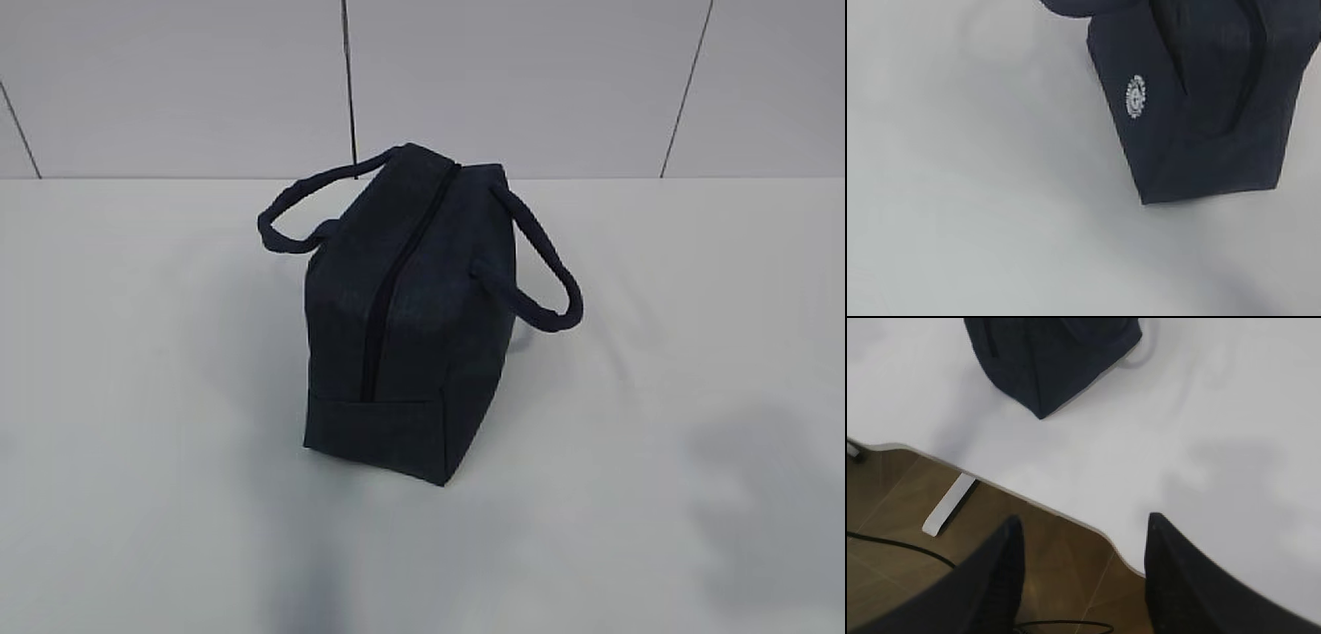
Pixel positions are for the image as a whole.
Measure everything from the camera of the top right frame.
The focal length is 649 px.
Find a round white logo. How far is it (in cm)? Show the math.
Location: (1135, 95)
Opposite edges: (1135, 74), (1135, 118)
Size in the image = 118 − 74 = 44 px
True size ≈ 3.4 cm
Distance = focal length × true size / size in the image = 649 × 3.4 / 44 = 50.1 cm
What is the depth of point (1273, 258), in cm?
51.4
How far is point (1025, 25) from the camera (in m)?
0.64
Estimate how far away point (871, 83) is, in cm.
59.3
